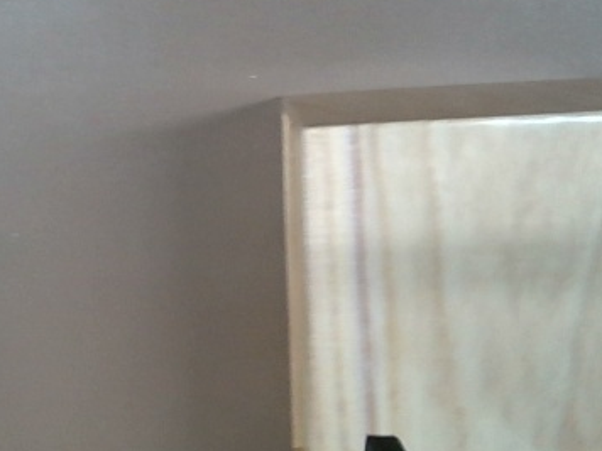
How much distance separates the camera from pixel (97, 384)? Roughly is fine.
About 62 cm
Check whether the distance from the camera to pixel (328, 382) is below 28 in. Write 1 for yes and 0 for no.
1
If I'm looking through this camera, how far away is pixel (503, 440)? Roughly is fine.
About 42 cm
